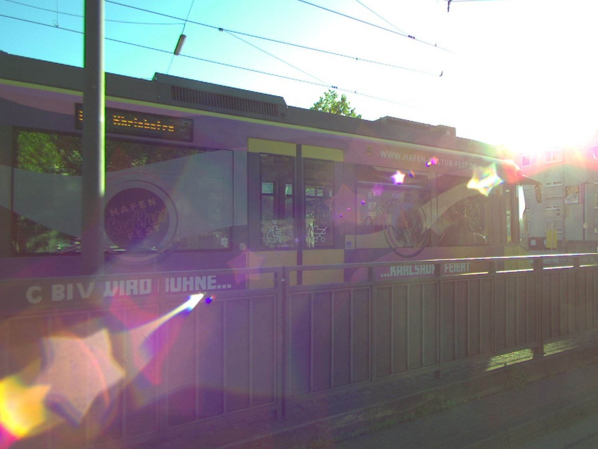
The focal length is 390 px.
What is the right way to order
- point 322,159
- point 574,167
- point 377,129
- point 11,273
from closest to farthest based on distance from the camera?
point 11,273 < point 322,159 < point 377,129 < point 574,167

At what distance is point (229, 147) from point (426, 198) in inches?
141

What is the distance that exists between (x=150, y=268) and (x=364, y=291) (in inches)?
122

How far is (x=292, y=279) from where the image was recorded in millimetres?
5546

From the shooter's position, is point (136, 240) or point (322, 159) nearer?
point (136, 240)

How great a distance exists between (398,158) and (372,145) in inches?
21.8

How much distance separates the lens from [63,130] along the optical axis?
438cm

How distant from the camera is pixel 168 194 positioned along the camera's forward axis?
189 inches

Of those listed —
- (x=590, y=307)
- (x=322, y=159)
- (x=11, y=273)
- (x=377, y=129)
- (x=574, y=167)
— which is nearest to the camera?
(x=11, y=273)

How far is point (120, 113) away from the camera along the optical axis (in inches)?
174

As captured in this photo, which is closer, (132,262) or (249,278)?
(132,262)

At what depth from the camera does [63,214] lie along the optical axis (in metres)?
4.26

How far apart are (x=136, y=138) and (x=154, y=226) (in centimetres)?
98

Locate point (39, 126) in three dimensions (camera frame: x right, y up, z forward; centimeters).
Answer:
(-260, 95, 408)

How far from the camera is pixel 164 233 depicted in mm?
4734

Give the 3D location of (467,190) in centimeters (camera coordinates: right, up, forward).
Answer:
(322, 62, 738)

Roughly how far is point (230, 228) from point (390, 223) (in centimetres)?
269

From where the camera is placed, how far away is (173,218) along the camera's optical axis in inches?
188

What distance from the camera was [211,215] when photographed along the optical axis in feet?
16.4

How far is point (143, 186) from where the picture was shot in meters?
4.63

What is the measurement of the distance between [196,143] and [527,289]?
4048 mm

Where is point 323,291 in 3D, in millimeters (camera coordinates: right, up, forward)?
(363, -934, 5765)

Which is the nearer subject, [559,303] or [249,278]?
[559,303]
